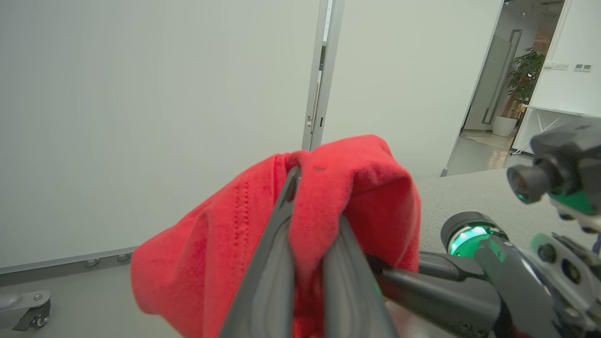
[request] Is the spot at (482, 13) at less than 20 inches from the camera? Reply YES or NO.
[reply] NO
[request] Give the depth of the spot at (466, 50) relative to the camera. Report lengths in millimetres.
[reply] That's 1099 millimetres.
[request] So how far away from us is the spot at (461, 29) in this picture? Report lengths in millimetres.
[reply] About 1029 millimetres from the camera.
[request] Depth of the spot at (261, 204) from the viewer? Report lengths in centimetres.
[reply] Roughly 9.8 centimetres from the viewpoint.
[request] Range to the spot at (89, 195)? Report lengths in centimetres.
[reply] Estimated at 58.0 centimetres.
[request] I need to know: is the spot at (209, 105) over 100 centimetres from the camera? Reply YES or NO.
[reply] NO
